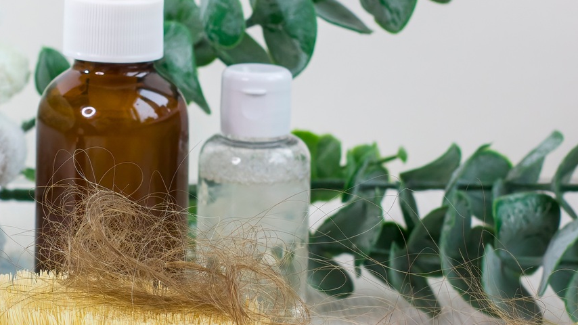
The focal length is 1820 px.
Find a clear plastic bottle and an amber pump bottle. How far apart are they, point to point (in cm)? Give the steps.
Clear plastic bottle: at (256, 172), depth ≈ 58.1 cm
Amber pump bottle: at (112, 80), depth ≈ 55.6 cm
Gap across the image ≈ 5.3 cm
Depth gap = 58.1 - 55.6 = 2.5 cm
Total distance = √(gap across the image² + depth gap²) = √(5.3² + 2.5²) = 5.9 cm
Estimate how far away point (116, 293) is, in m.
0.507
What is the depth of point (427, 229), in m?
0.603
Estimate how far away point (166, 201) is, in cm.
56.0
